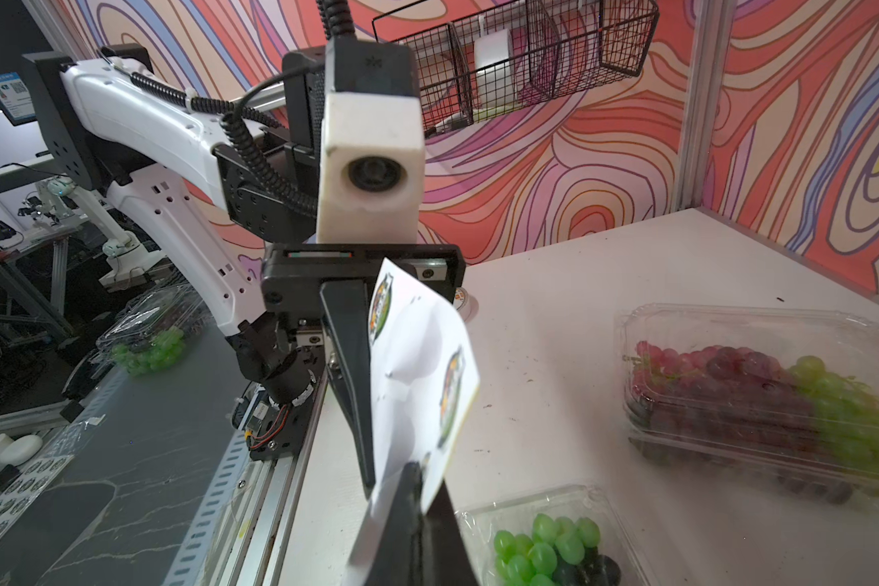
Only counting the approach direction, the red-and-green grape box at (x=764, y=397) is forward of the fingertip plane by 0.162 m.
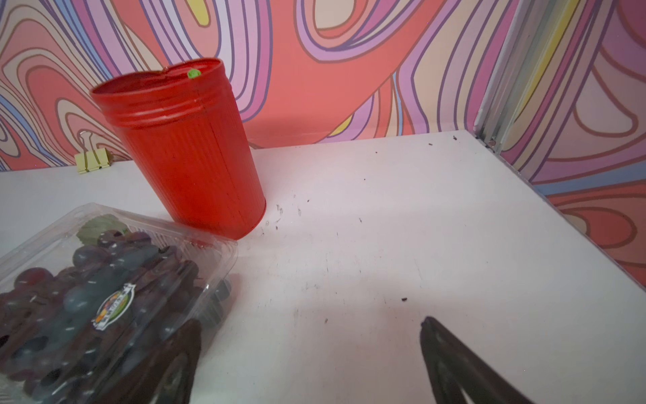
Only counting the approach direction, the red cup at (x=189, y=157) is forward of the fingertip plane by 0.131 m.
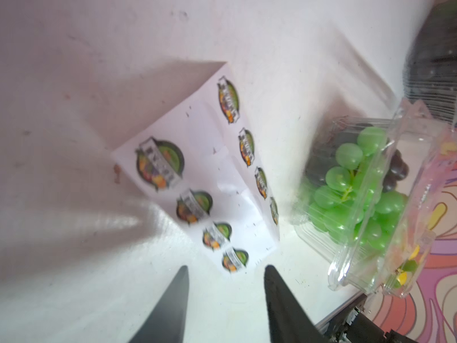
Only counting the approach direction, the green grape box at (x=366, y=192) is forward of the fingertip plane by 0.051 m.
